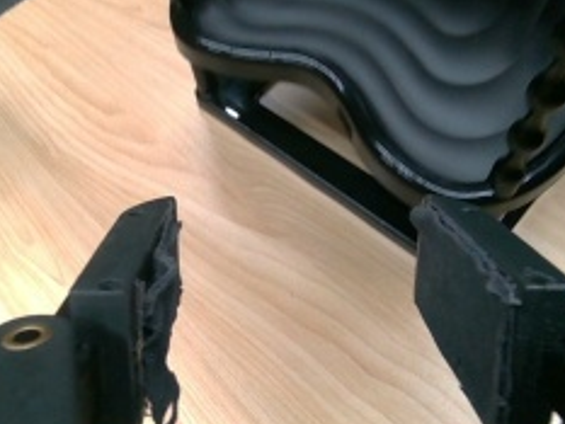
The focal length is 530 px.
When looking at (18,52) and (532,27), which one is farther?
(18,52)

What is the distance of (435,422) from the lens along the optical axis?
0.322 m

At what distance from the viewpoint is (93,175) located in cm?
43.5

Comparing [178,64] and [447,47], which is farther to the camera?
[178,64]

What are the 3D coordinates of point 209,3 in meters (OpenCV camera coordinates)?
(-0.047, -0.136, 0.337)

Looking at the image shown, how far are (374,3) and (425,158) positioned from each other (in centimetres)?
10.5

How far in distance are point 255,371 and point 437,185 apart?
16.9 cm

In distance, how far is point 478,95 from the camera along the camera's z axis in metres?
0.283

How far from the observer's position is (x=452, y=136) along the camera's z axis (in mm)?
279

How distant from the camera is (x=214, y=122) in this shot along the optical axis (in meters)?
0.451

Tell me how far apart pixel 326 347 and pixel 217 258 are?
102 mm

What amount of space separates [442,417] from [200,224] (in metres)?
0.211

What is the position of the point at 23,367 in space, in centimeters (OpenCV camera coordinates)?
(-3.0, 1.8, 6.0)

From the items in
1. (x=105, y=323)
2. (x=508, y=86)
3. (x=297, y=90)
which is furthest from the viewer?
(x=297, y=90)

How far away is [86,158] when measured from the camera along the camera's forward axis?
445 mm

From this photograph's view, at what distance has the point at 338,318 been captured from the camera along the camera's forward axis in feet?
1.170

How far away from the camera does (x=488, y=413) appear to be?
79mm

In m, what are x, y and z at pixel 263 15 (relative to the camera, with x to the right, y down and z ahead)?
(-0.012, -0.121, 0.322)

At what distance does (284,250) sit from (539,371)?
1.022 feet

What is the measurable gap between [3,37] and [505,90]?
0.497 m

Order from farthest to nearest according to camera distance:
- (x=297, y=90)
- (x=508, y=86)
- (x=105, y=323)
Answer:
(x=297, y=90) → (x=508, y=86) → (x=105, y=323)

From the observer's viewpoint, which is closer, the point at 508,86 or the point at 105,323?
the point at 105,323

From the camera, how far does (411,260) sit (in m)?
0.371
